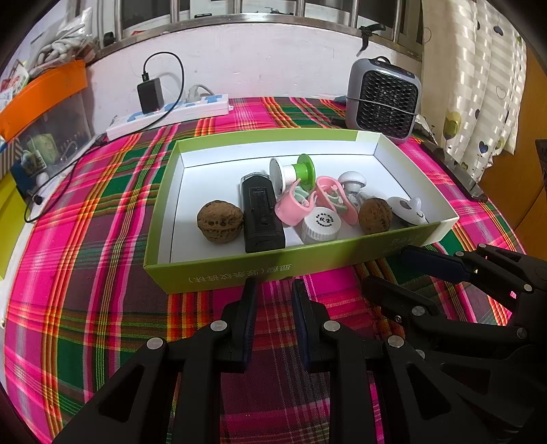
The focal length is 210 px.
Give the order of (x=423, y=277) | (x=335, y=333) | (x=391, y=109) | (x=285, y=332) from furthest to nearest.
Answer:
1. (x=391, y=109)
2. (x=423, y=277)
3. (x=285, y=332)
4. (x=335, y=333)

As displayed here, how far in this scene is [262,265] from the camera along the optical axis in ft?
0.369

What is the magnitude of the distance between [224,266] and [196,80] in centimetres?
46.3

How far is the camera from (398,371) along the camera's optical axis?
0.161 ft

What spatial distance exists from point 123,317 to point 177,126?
319 mm

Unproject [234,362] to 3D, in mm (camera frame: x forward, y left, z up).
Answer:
(65, 14, -47)

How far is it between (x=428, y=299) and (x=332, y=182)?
0.398 ft

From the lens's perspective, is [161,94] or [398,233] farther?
[161,94]

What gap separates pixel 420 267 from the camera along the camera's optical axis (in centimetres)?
12.4

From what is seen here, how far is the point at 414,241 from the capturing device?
0.138 metres

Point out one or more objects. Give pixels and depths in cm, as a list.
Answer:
- box (218, 273): 11.1 cm
- desk cloth (102, 246): 14.2 cm

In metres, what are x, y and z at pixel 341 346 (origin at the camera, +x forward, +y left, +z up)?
(0.066, -0.025, -0.042)

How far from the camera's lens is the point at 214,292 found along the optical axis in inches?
4.92

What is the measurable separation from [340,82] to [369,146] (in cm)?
32.9

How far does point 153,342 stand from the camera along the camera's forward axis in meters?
0.064

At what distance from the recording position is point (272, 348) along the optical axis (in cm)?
10.6

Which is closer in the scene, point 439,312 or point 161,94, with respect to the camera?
point 439,312

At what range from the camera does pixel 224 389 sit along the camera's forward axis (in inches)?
3.47
